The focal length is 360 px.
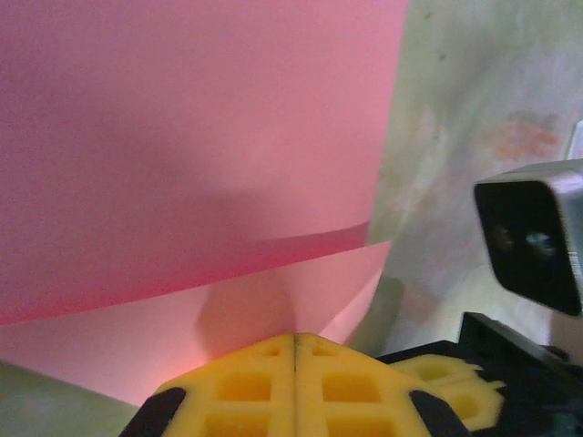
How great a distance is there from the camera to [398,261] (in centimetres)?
13.8

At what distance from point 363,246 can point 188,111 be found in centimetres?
7.3

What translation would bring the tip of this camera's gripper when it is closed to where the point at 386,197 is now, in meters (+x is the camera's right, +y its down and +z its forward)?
(0.031, -0.037, 0.026)

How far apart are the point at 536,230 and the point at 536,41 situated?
5.36 inches

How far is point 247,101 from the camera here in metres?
0.074

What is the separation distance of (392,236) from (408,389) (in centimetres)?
7.2

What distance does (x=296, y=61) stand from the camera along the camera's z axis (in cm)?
8.2

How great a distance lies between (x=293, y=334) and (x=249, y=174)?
42 mm

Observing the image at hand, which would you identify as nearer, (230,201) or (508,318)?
(230,201)

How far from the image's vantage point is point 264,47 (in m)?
0.075

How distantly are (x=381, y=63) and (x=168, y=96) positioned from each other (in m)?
0.066

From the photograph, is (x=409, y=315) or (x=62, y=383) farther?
(x=409, y=315)

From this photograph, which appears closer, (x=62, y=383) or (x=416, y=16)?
(x=62, y=383)

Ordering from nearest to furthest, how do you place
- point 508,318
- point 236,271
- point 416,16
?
point 236,271
point 416,16
point 508,318

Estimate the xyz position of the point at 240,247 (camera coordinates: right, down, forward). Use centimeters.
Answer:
(-1.2, 0.7, 8.2)

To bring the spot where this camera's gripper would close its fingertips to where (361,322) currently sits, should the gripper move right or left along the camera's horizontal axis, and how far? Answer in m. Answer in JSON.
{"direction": "right", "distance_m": 0.024}

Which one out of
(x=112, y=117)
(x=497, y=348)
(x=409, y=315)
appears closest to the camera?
(x=112, y=117)

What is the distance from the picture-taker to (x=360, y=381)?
71mm

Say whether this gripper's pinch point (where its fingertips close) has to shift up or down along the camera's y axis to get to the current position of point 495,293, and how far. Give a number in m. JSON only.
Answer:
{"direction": "down", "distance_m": 0.023}

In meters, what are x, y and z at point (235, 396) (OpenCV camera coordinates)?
(-0.011, 0.036, 0.073)

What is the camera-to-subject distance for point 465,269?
0.632ft

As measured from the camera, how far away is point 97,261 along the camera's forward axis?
0.199 ft

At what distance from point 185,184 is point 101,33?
27 mm

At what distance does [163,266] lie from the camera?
6.9cm

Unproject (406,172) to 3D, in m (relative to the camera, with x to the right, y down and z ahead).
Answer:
(0.041, -0.016, 0.126)

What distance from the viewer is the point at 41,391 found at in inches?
2.40

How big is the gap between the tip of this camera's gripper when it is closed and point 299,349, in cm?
1.5
